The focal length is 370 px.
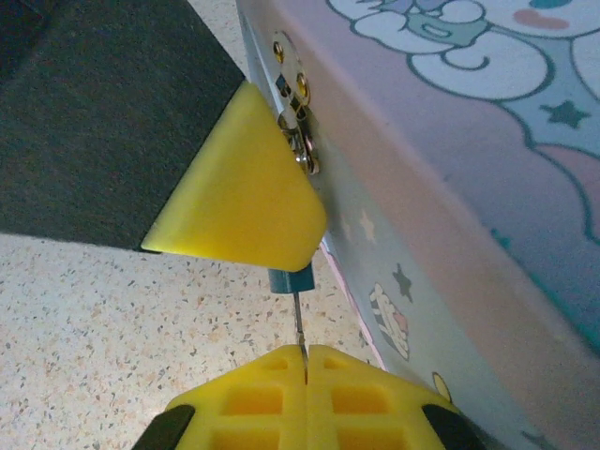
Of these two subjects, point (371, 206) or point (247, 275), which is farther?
point (247, 275)

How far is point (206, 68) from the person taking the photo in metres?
0.060

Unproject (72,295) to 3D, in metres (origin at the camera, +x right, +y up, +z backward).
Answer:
(-0.131, -0.038, -0.209)

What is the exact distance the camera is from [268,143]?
0.067 metres

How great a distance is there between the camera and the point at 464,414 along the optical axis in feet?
0.202

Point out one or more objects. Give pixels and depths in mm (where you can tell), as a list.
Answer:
- key [300,328]
- padlock [306,150]: 86 mm
- hasp [291,75]: 79 mm
- speckled table [104,310]: 197 mm

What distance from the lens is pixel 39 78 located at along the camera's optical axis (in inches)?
2.11

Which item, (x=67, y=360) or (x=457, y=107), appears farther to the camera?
(x=67, y=360)

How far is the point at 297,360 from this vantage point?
0.081 meters

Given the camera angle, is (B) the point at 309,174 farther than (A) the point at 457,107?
Yes

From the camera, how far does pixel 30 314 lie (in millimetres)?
212

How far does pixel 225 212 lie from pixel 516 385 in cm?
4.9

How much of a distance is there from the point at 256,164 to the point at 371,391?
0.049 meters

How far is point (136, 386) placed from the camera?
0.172 metres

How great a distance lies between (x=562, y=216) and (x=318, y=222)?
0.052 meters

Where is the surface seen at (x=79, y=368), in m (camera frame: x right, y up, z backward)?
(-0.114, -0.072, -0.186)

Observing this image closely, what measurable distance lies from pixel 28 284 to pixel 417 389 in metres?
0.245

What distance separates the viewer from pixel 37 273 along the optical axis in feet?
0.741
